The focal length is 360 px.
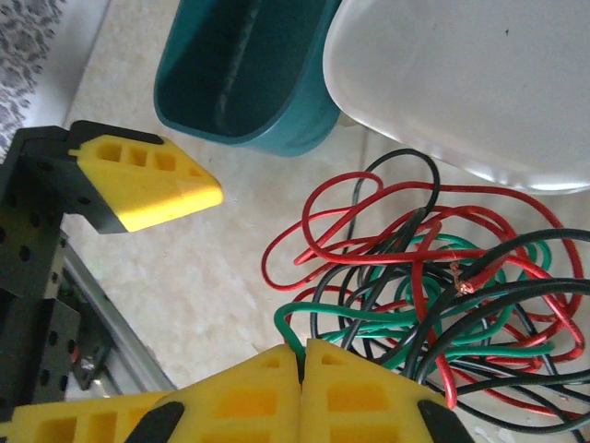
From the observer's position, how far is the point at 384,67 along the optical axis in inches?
9.14

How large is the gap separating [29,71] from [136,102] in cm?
27.7

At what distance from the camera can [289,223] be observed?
280 mm

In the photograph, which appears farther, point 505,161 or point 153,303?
point 153,303

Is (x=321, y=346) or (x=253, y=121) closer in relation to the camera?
(x=321, y=346)

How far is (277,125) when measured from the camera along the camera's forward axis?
217 millimetres

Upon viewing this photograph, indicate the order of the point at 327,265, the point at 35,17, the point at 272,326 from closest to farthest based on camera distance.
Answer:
1. the point at 327,265
2. the point at 272,326
3. the point at 35,17

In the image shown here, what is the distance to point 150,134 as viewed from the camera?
173 millimetres

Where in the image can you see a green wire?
[336,310]

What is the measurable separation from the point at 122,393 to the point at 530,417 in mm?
362

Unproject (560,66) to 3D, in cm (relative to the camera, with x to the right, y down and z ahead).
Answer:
(13.9, -8.3, 18.8)

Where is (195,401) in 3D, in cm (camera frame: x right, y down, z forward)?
(-1.8, 3.1, 6.4)

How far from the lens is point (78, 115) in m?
0.555

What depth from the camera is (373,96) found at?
194mm

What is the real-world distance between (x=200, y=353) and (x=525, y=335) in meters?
0.244

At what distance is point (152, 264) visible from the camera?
1.232ft

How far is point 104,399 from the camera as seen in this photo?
0.110 metres

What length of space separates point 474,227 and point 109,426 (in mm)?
192
